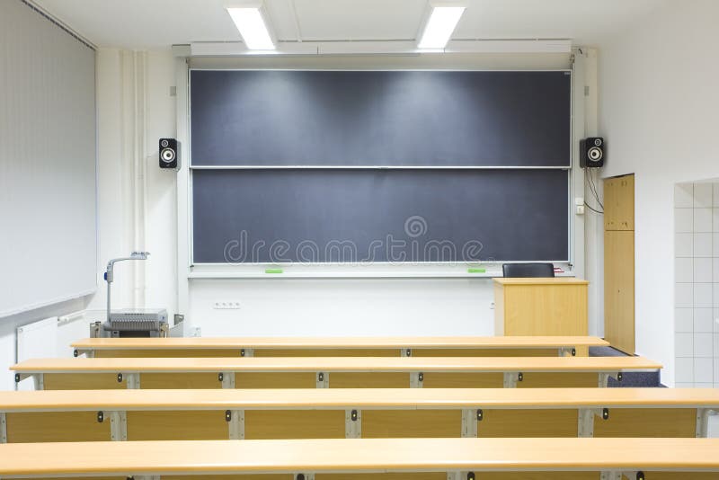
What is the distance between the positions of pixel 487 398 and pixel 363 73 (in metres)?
4.40

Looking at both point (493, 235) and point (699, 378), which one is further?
point (493, 235)

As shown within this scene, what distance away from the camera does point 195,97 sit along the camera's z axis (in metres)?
5.72

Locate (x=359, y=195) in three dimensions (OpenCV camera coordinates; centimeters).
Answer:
(0, -48, 576)

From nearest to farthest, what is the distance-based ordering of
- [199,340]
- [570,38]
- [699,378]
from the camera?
[199,340] → [699,378] → [570,38]

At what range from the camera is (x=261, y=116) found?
5695mm

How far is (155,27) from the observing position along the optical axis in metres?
5.22

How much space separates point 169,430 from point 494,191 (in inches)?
175

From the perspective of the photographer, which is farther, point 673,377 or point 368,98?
point 368,98

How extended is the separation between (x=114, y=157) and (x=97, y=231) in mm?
829

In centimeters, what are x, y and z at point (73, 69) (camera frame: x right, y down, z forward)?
(-284, -169, 525)

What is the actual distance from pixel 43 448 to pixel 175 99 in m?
4.82

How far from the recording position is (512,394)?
7.04 feet

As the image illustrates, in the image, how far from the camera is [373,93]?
5727 mm

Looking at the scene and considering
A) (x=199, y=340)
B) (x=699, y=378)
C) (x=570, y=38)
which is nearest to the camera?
(x=199, y=340)

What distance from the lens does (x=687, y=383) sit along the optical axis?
4523mm

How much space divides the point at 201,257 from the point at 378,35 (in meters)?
3.03

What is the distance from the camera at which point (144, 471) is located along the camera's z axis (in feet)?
4.90

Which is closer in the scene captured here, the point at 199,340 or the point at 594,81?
the point at 199,340

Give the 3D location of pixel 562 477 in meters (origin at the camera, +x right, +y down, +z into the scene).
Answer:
(0.69, 0.80, 1.79)

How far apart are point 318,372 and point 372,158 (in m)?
3.44

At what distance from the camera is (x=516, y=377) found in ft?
9.04

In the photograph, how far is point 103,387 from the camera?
110 inches
